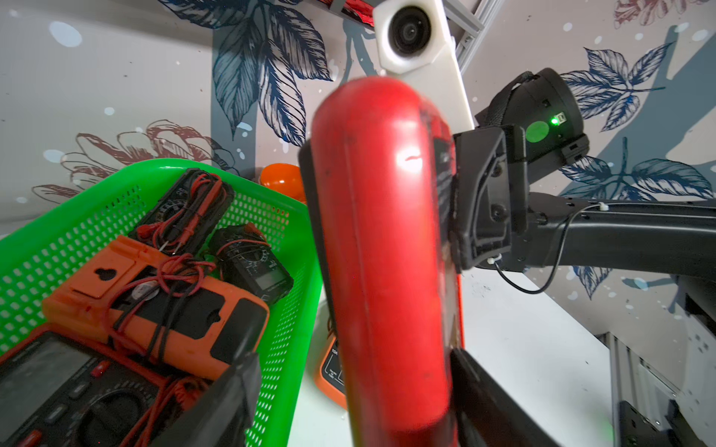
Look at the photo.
How deep is the small black meter at x=251, y=266 relative to the fingertips, in the gripper's pointing direction? Tell me briefly. 20.9 cm forward.
How deep is the orange multimeter at x=154, y=301 relative to the fingertips, in the gripper's pointing direction? Tell me briefly. 11.0 cm forward.
Should the end effector go left or right so it's aligned with the orange multimeter at x=154, y=301? Tell me briefly. Hmm, left.
Which direction and how far sideways to align the fingertips with the small black meter at x=251, y=266? Tell me briefly. Around 13.6 cm to the left.
